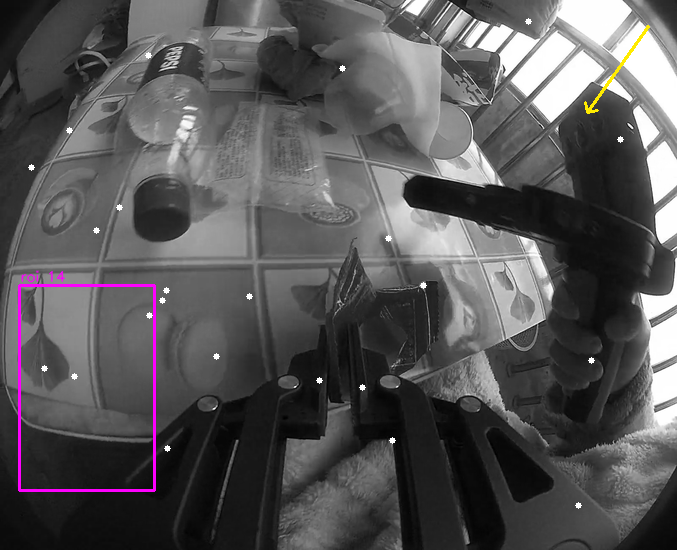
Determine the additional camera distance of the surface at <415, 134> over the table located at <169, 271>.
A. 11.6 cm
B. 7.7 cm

A

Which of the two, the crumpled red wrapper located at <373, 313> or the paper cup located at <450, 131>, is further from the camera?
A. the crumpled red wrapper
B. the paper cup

B

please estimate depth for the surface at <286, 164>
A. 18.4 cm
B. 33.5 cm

A

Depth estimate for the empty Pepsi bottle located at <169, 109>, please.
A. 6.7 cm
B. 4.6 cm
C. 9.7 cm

C

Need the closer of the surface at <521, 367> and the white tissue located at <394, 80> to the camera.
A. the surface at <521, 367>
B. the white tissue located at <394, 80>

B

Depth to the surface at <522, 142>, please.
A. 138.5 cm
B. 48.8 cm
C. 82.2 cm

C

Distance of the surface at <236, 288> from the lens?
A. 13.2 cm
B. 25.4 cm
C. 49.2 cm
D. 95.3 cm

A

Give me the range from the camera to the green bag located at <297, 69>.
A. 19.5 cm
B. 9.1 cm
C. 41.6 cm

A

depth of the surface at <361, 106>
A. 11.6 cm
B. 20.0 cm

B

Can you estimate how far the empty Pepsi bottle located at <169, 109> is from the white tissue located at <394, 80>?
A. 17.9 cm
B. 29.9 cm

A

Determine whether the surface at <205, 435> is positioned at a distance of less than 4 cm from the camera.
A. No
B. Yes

A

